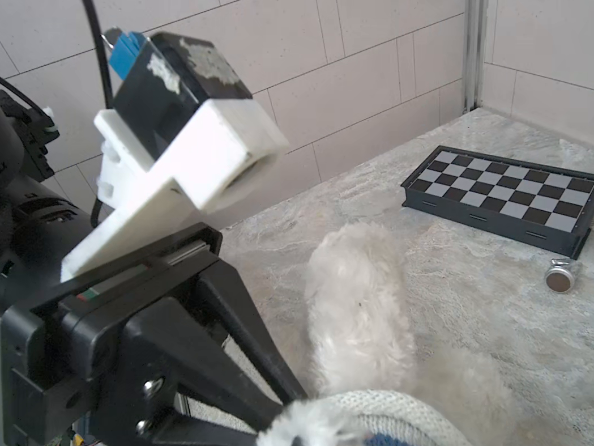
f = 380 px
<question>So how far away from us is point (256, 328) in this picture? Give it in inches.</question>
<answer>6.5 in</answer>
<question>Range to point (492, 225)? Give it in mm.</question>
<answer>516 mm</answer>
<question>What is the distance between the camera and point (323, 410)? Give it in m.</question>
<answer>0.090 m</answer>
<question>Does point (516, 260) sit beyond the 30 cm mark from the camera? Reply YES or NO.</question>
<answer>YES</answer>
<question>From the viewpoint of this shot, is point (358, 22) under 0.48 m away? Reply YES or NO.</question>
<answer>NO</answer>
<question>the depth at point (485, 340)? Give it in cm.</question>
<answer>40.7 cm</answer>
